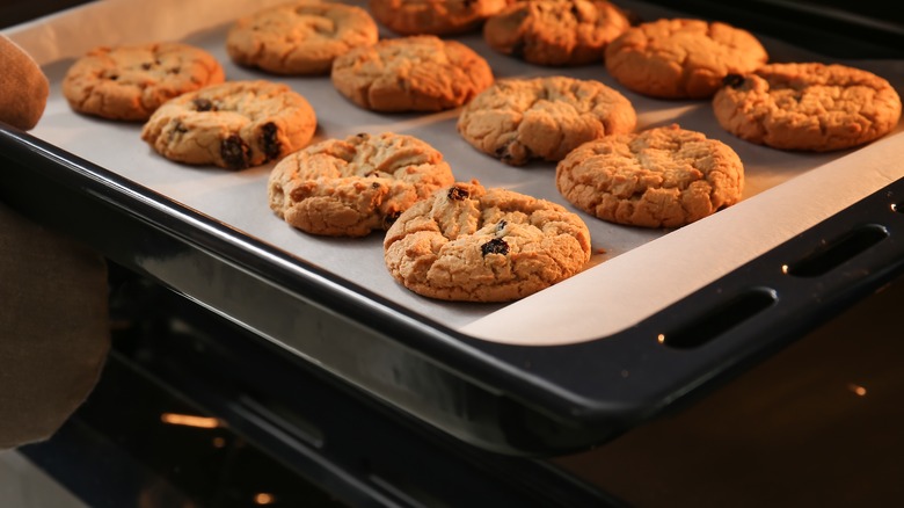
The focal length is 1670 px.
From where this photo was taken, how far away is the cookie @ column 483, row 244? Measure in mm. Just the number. 593
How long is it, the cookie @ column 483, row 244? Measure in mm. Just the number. 73
